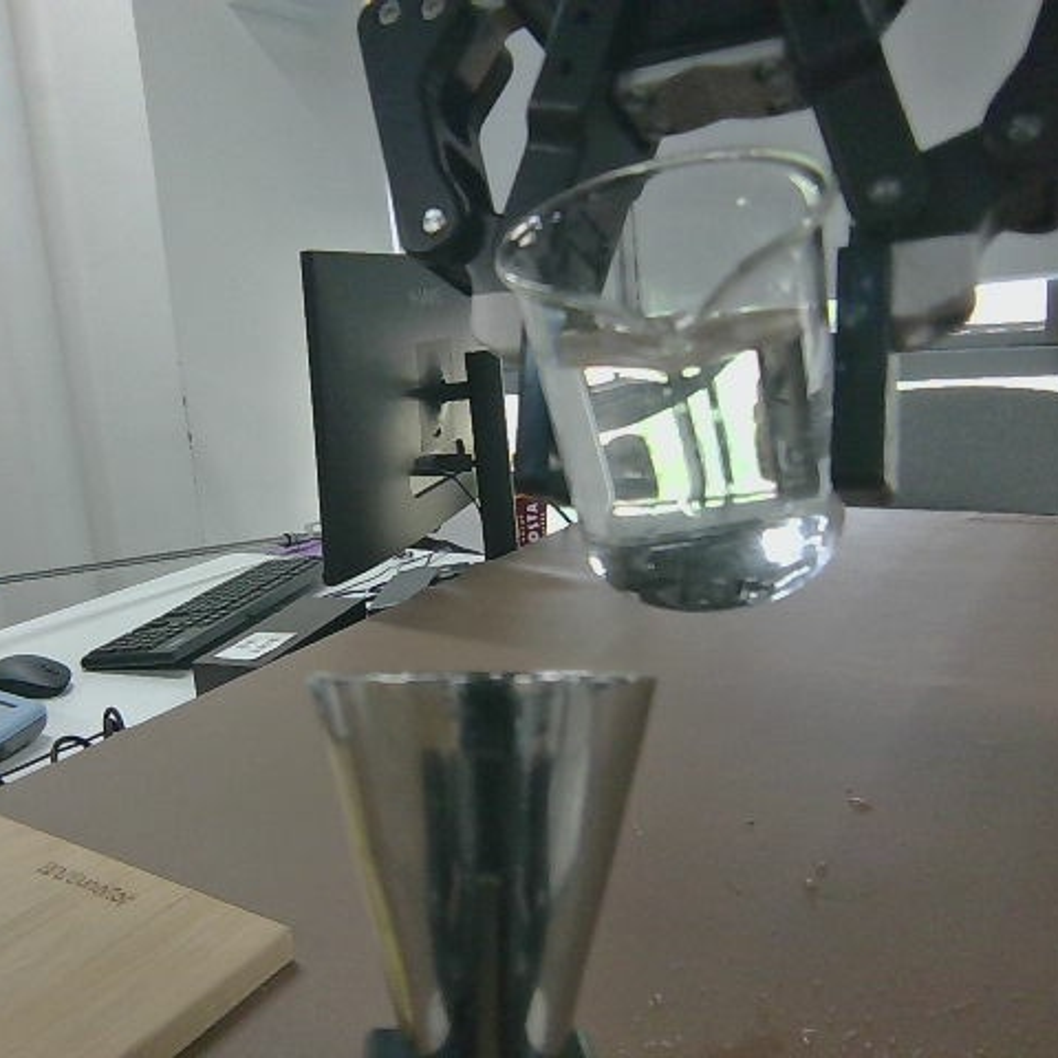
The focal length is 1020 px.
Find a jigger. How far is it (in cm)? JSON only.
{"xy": [481, 781], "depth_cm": 12.6}
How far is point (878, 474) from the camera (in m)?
0.17
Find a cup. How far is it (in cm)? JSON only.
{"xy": [668, 281], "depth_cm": 15.6}
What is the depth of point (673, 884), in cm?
49.8
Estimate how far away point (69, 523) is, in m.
2.70
